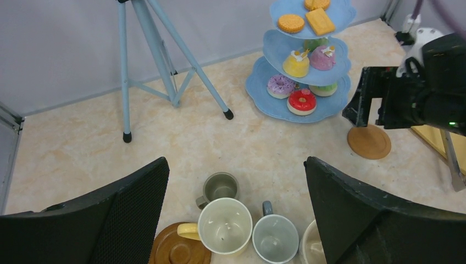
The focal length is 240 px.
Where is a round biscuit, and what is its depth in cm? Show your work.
Location: (290, 23)
Opposite edges: (277, 23), (304, 23)
Span in pixels = 304 - 277 = 27 px
Physical span: about 4.9 cm
Depth = focal length * physical span / span in pixels = 240 * 4.9 / 27 = 43.6 cm
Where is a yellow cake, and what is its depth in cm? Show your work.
Location: (295, 62)
Opposite edges: (296, 50), (296, 77)
Span in pixels = 77 - 50 = 27 px
Physical span: about 5.3 cm
Depth = focal length * physical span / span in pixels = 240 * 5.3 / 27 = 47.1 cm
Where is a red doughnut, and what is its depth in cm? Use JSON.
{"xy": [302, 101], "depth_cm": 56.6}
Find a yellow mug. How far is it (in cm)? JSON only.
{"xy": [223, 225], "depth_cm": 43.9}
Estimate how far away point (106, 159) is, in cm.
54.0
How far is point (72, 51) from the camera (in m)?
0.574
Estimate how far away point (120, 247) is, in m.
0.088
